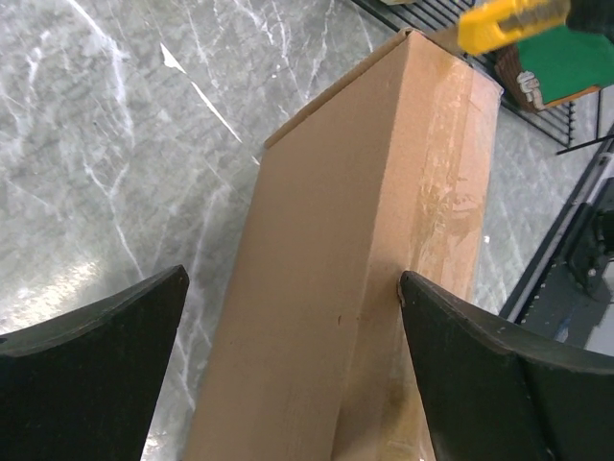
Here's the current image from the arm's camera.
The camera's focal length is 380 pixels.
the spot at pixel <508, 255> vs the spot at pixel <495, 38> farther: The spot at pixel <508, 255>.
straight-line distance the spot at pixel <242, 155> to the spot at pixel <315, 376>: 22 cm.
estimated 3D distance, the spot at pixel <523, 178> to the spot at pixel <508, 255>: 11 cm.
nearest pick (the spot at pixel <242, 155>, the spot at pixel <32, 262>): The spot at pixel <32, 262>.
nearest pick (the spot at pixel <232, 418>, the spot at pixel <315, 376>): The spot at pixel <315, 376>.
